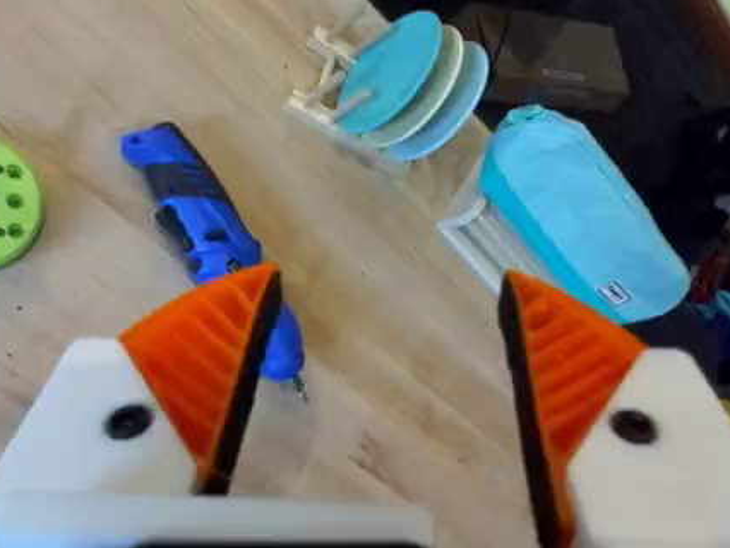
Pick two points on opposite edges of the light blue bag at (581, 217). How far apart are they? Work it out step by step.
True span ≈ 9.7 cm
Opposite edges: (536, 254), (626, 182)
Span in the image = √((626 − 536)² + (254 − 182)²) = 115 px
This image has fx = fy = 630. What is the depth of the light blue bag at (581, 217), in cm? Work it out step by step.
Depth = focal length × true span ÷ span in the image = 630 × 9.7 ÷ 115 = 53.1 cm
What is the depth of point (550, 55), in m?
1.878
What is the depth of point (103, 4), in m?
0.465
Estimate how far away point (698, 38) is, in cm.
272.0
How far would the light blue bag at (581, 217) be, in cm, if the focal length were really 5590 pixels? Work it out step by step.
Depth = focal length × true span ÷ span in the image = 5590 × 9.7 ÷ 115 = 471.5 cm
